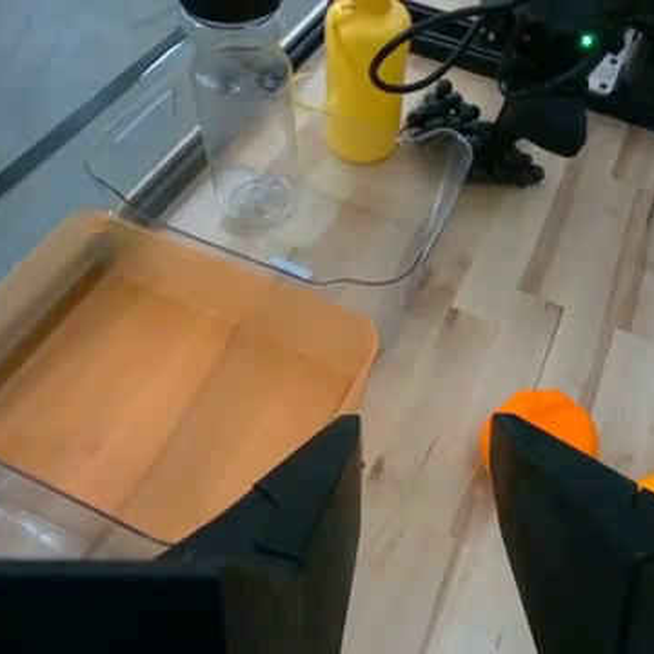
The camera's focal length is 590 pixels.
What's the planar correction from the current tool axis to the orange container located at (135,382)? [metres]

0.189 left / 0.128 down

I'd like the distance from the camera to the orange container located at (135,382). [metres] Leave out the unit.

0.435

